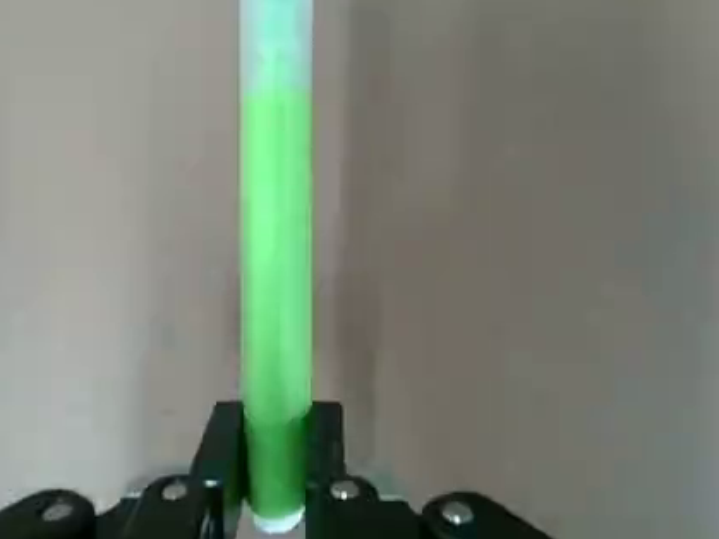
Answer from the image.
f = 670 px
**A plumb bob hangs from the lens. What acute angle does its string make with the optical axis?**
Approximately 6 deg.

